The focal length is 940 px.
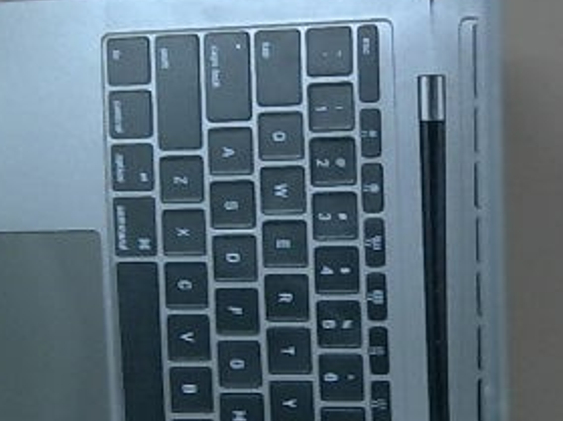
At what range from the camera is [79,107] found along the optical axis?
1.208 ft

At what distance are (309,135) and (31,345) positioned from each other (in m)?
0.131

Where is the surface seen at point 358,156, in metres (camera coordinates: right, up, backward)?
(0.029, 0.020, -0.349)

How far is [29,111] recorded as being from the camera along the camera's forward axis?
371 mm

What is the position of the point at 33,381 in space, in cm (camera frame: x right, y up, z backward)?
(-9.2, -6.5, -37.0)

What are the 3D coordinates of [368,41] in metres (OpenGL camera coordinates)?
(0.033, 0.064, -0.352)

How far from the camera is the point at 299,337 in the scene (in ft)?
1.154

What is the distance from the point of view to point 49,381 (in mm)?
369

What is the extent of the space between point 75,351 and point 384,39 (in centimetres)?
16.5

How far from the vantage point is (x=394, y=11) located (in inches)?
13.85

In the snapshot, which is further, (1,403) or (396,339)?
(1,403)

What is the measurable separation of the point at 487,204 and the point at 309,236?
20.9cm

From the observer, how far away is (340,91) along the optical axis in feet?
1.155

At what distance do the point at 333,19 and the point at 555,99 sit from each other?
0.095m

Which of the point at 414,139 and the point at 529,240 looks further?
the point at 529,240

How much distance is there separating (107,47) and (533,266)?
0.612 ft

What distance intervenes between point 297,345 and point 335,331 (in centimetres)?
1.5

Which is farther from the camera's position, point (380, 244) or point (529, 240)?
point (529, 240)

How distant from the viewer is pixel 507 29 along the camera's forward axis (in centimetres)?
37.0

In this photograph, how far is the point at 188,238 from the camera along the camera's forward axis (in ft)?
1.174

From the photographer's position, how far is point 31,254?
1.209 feet
